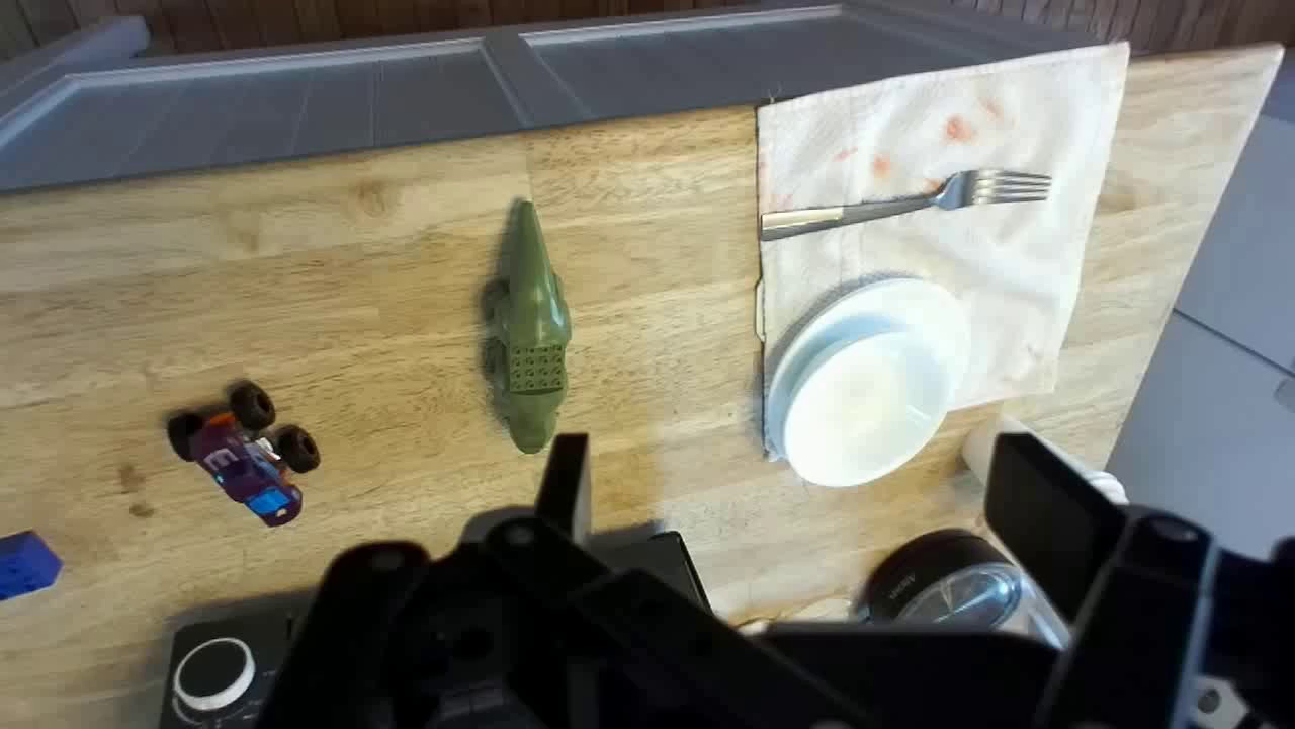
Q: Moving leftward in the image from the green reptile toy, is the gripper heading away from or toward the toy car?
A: toward
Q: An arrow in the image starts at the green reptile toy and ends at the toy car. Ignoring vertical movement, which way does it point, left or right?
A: left
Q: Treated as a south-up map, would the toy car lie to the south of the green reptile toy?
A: no
